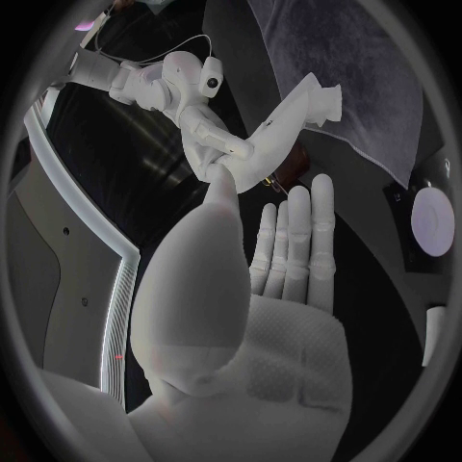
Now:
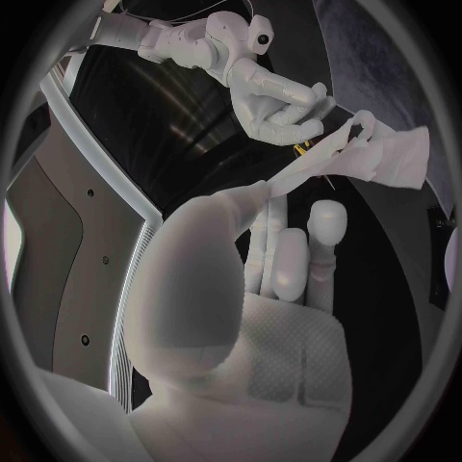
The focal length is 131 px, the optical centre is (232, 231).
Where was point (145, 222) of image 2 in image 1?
[122, 260]
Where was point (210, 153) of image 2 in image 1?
[183, 183]
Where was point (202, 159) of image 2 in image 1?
[176, 190]
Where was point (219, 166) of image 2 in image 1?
[192, 196]
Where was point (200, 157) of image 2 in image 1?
[174, 188]
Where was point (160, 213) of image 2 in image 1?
[137, 248]
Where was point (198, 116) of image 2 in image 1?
[170, 149]
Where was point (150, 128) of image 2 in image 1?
[123, 163]
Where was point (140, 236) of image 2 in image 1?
[117, 274]
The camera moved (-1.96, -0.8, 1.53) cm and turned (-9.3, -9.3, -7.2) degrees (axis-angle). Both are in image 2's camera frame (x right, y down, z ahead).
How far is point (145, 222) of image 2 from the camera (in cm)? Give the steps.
Match in image 1: (122, 260)
Lens distortion: too large to triangulate
Depth by eye ≈ 126.1 cm
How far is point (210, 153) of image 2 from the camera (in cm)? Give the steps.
Match in image 1: (183, 183)
Lens distortion: too large to triangulate
Depth by eye ≈ 108.4 cm
